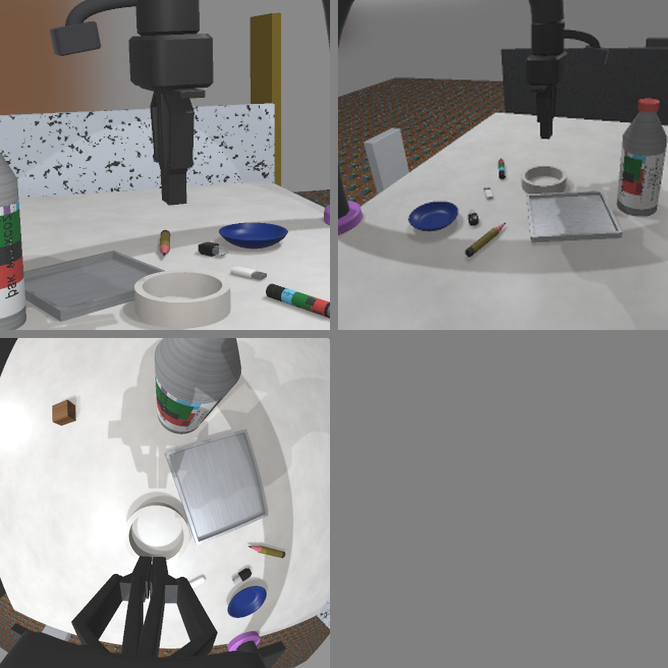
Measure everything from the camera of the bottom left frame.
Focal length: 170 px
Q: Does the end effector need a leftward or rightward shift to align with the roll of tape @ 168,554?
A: Right
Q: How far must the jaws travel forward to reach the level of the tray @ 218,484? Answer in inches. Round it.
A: 4 inches
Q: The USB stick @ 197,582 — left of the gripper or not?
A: No
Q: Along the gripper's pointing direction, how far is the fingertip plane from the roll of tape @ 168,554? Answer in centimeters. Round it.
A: 10 centimeters
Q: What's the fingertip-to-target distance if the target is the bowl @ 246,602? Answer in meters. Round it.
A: 0.27 meters
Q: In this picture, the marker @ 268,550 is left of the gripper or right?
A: Right
